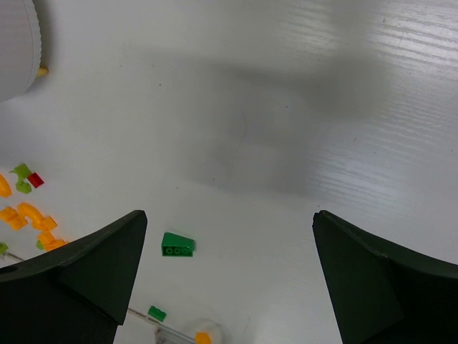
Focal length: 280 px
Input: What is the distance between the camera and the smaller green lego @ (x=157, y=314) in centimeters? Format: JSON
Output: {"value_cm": 37.5}
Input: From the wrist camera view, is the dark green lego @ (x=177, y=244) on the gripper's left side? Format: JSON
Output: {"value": true}
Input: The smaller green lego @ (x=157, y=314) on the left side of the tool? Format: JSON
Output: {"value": true}
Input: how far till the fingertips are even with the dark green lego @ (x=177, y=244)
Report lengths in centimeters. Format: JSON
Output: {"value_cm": 5.4}
